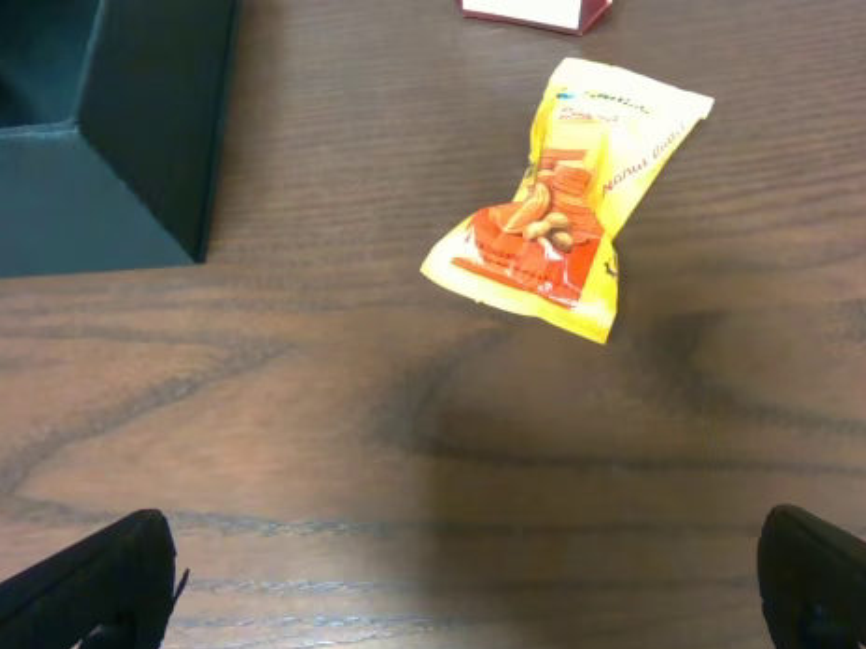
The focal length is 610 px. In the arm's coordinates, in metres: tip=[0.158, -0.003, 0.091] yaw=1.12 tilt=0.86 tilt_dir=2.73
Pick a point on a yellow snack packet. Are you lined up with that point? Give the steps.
Yellow snack packet: pixel (527, 254)
Where the gripper would land, going straight down: (474, 581)
Gap right in the picture ≈ 0.018 m
Gap up in the picture ≈ 0.098 m
Picture right, in the arm's axes = (cos(yaw), sin(yaw)) = (cos(1.12), sin(1.12)) = (0.436, 0.900)
Picture up, in the arm's axes = (-sin(yaw), cos(yaw)) = (-0.900, 0.436)
Move = gap right × picture right + gap up × picture up = 0.018 × (0.436, 0.900) + 0.098 × (-0.900, 0.436) = (-0.080, 0.059) m
Goal = tip + move = (0.158, -0.003) + (-0.080, 0.059) = (0.078, 0.056) m
Length of the move = √((-0.080)² + 0.059²) = 0.099 m
Lined up (within 0.02 m)? 0.099 ≥ 0.02, so no
